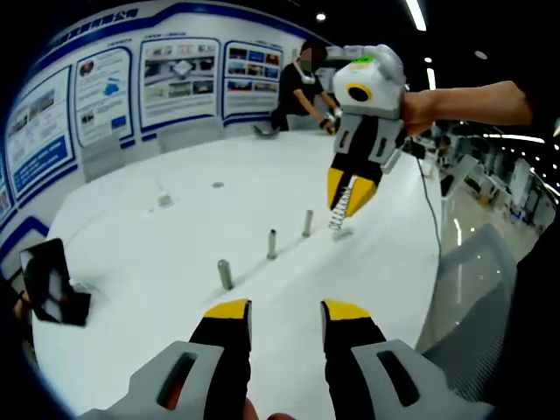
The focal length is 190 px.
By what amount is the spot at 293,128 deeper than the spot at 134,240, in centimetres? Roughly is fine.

The gap is 117 cm.

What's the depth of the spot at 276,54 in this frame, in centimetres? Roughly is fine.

195 cm from the camera.

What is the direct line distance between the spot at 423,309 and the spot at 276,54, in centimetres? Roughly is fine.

Roughly 303 cm in a straight line.

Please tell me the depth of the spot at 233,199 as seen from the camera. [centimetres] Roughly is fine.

47 cm from the camera.

